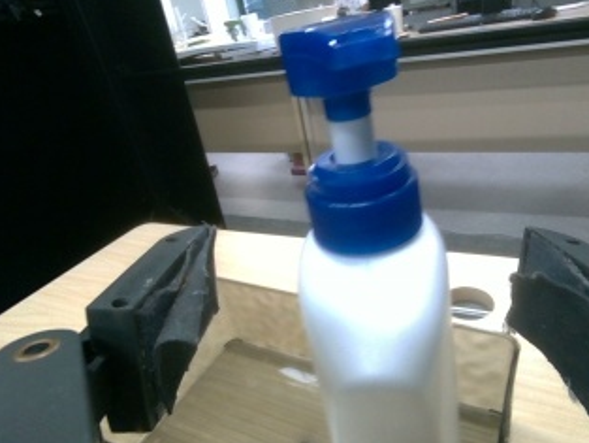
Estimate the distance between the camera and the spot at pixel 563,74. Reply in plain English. It's 124 cm away.
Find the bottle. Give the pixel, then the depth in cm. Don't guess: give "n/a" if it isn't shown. 375,315, 11 cm
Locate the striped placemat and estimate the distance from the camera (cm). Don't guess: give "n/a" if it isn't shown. n/a
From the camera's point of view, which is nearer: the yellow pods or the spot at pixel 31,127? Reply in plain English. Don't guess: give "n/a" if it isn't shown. n/a
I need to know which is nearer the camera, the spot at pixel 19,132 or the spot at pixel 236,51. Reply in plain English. The spot at pixel 19,132, by the look of it.
